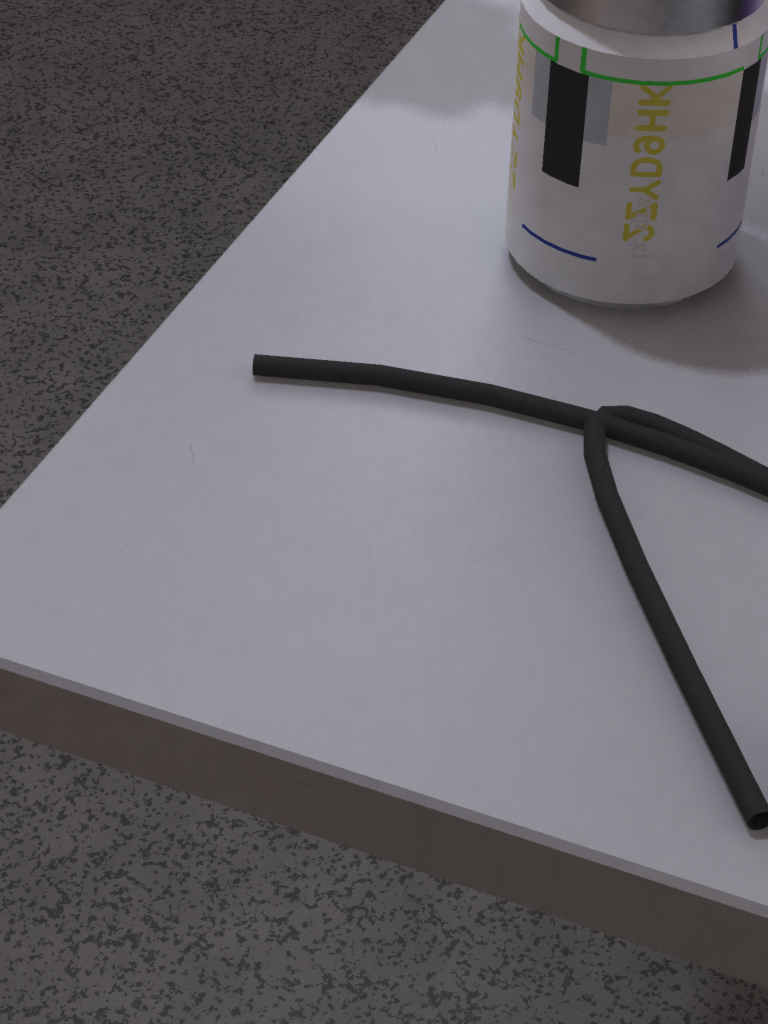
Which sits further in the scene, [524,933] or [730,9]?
[524,933]

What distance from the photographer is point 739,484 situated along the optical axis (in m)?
0.591

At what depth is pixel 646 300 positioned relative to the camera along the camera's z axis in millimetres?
655

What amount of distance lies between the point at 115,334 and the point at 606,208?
1.337 m

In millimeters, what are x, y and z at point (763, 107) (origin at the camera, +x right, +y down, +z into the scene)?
(150, -159, 771)

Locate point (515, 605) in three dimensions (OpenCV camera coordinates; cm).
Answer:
(3.7, 2.6, 55.1)

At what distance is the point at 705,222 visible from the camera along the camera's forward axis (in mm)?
642

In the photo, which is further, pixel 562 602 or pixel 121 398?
pixel 121 398

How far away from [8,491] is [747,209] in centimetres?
113.2

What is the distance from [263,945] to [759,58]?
0.900 meters

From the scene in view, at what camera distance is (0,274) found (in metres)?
2.001

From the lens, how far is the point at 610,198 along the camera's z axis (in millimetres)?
630

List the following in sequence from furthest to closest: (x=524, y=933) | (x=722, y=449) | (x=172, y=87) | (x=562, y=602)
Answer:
(x=172, y=87), (x=524, y=933), (x=722, y=449), (x=562, y=602)

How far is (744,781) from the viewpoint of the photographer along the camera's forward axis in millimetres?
494

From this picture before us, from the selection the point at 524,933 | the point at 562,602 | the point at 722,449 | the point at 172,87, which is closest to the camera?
the point at 562,602

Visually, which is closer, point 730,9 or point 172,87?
point 730,9

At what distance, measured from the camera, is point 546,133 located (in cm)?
63.0

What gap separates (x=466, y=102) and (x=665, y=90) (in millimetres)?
178

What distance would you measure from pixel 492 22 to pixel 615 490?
0.314m

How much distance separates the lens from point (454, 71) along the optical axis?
78.9 centimetres

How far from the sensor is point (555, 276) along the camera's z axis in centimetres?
65.9

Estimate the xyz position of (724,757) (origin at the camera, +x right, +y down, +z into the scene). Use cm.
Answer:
(8.7, 6.3, 50.1)

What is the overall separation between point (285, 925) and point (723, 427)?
852 mm
